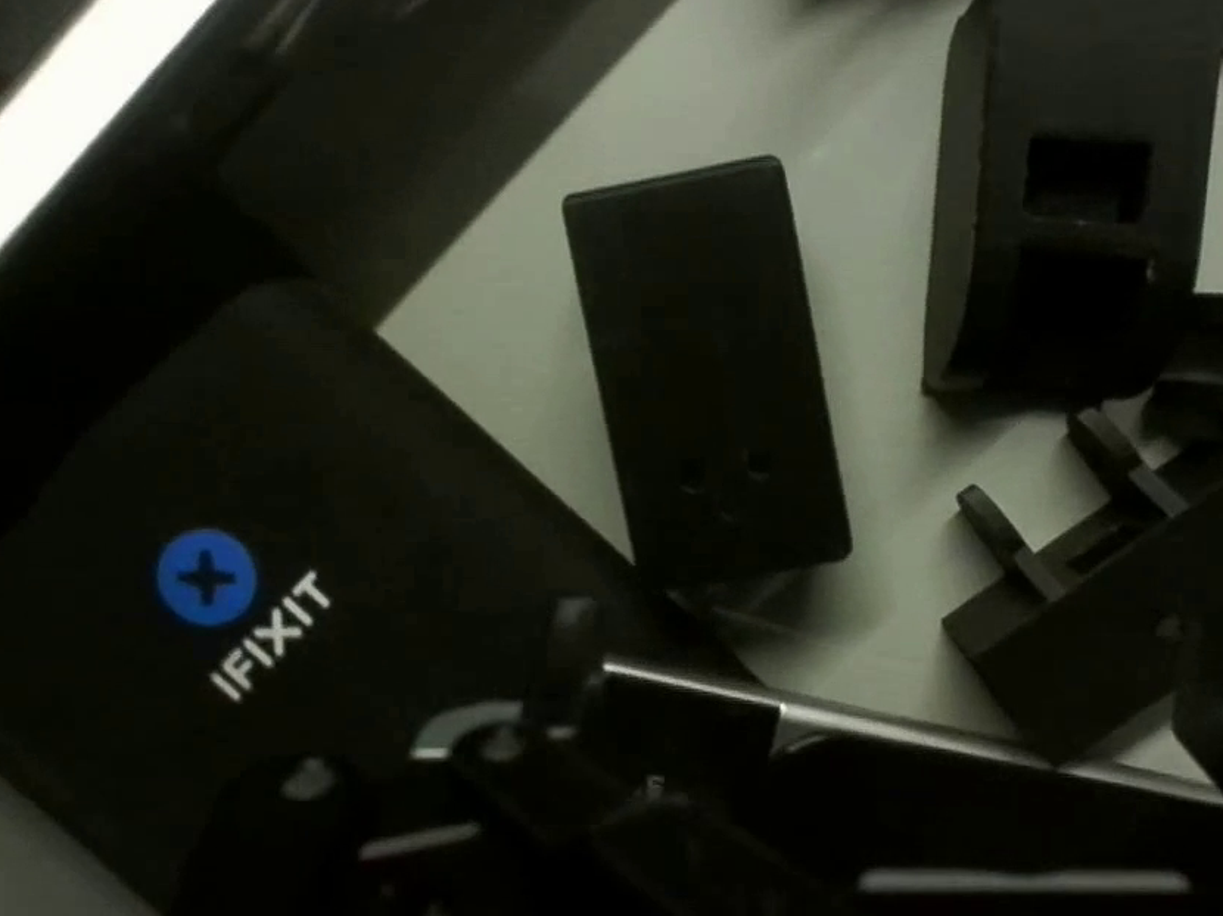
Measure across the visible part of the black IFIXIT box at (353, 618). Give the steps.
Real size ~ 12.8 cm
Edge pixels: (123, 877), (504, 451)
Apparent size = sqrt((504 - 123)**2 + (877 - 451)**2) = 572 px
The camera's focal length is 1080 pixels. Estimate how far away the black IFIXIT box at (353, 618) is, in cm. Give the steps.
Distance = focal length * real size / apparent size = 1080 * 12.8 / 572 = 24.2 cm
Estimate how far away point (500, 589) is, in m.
0.237
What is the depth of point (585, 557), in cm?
24.3
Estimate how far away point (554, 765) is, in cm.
11.2
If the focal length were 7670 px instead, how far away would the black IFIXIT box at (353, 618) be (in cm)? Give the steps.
Distance = focal length * real size / apparent size = 7670 * 12.8 / 572 = 171.6 cm
